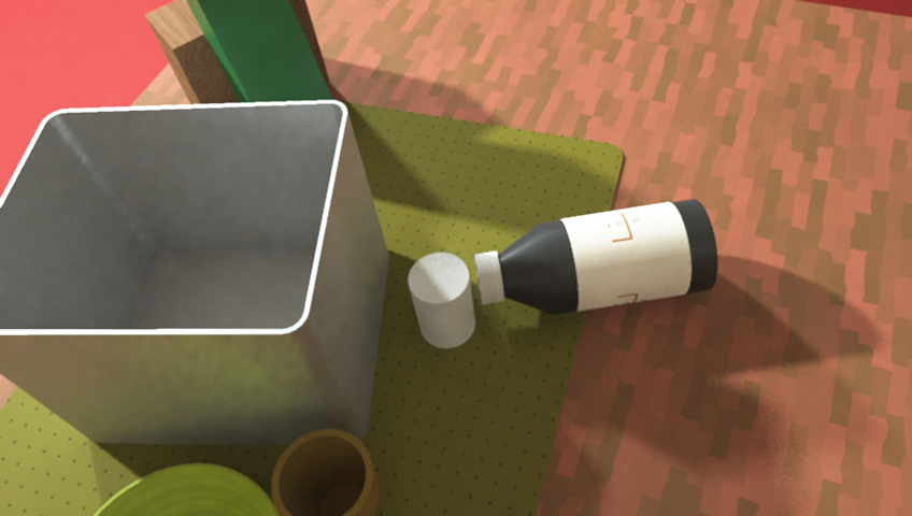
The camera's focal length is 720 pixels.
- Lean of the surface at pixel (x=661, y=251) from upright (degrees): 56°
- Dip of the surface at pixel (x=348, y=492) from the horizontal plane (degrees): 0°
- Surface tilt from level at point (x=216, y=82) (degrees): 90°
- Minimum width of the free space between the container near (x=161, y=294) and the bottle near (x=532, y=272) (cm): 6 cm
